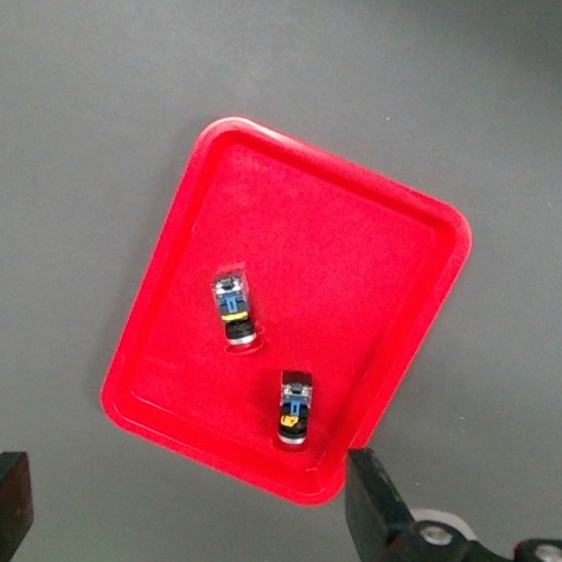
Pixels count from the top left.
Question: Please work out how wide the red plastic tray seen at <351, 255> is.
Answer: 0.265 metres

